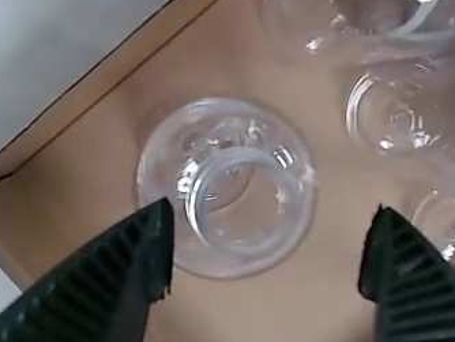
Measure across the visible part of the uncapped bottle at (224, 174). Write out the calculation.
Actual size ≈ 6.8 cm
Edge pixels: (183, 106), (277, 263)
Apparent size = √((277 − 183)² + (263 − 106)²) = 183 px
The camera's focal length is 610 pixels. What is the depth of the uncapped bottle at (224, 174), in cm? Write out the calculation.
Depth = focal length × actual size / apparent size = 610 × 6.8 / 183 = 22.7 cm
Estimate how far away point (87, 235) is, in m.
0.223
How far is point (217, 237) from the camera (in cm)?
22.6
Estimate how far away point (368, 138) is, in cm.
22.8
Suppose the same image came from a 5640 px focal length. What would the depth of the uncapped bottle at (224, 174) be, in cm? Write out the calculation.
Depth = focal length × actual size / apparent size = 5640 × 6.8 / 183 = 209.6 cm
